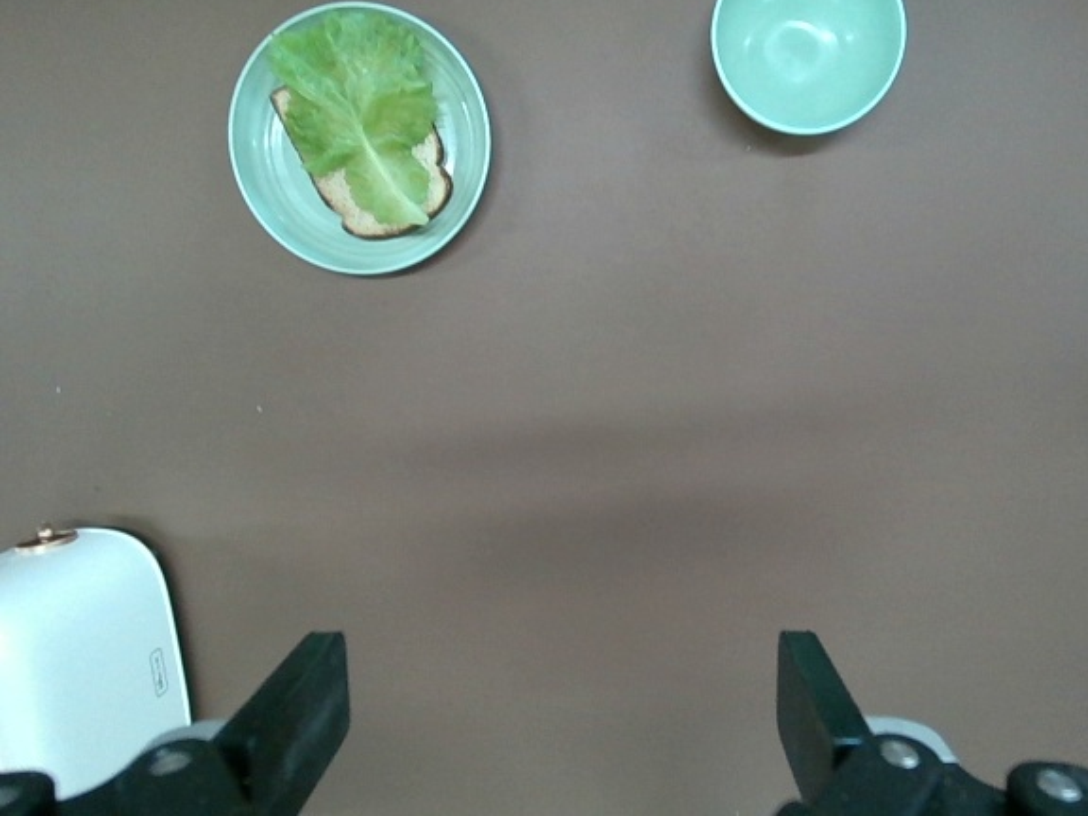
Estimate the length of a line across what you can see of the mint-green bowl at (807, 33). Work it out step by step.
Actual size ≈ 13.5 cm
Edge pixels: (711, 34), (905, 34)
Apparent size = 905 − 711 = 194 px
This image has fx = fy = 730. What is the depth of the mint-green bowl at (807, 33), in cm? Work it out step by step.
Distance from the camera = focal length × actual size / apparent size = 730 × 13.5 / 194 = 50.8 cm
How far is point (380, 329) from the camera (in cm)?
59.1
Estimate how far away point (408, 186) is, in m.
0.54
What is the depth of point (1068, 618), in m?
0.61
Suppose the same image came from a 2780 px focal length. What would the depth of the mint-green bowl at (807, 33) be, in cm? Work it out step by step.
Distance from the camera = focal length × actual size / apparent size = 2780 × 13.5 / 194 = 193.5 cm
